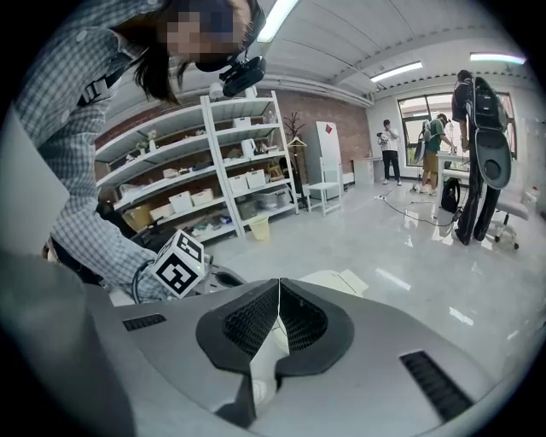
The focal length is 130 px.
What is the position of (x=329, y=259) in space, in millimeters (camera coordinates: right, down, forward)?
(444, 361, 1039)

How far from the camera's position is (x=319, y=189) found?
5.796 ft

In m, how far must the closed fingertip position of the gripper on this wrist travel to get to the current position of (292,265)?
1.051

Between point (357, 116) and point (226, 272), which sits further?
point (357, 116)

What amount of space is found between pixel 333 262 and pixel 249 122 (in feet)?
7.024

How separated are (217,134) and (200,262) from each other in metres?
1.766

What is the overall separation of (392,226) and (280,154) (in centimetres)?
175.6

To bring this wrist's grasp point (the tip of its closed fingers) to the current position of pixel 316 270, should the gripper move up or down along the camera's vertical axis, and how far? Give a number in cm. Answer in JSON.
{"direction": "down", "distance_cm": 36.7}

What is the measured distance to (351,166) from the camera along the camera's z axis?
345.4 cm

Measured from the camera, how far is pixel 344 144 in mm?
3133

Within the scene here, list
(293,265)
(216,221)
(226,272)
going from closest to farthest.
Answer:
(226,272) < (293,265) < (216,221)

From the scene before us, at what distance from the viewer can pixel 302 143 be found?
2.185 m

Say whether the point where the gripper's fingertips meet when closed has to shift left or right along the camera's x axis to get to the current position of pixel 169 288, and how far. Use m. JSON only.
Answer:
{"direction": "left", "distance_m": 0.164}

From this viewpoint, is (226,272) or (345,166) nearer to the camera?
(226,272)

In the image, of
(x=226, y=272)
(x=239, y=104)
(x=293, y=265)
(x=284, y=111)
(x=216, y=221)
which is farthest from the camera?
(x=284, y=111)

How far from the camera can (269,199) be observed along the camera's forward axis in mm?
1913

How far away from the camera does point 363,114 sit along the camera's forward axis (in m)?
3.212

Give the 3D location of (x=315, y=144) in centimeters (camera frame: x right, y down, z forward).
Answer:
(70.7, -138.6, 222.0)

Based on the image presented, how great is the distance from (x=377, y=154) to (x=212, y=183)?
507.6 cm

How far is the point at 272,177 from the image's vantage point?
204.7 cm

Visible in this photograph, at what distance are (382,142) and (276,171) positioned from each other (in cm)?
296.8

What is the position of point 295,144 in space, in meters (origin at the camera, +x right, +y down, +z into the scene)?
(0.316, -1.316, 2.145)

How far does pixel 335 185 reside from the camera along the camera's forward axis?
1.830 meters

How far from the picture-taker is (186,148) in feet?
4.735

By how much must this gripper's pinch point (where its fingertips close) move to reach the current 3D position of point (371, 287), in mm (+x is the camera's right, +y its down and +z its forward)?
(622, 409, 571)

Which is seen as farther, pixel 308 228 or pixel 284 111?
pixel 284 111

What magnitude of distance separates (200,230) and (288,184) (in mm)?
1614
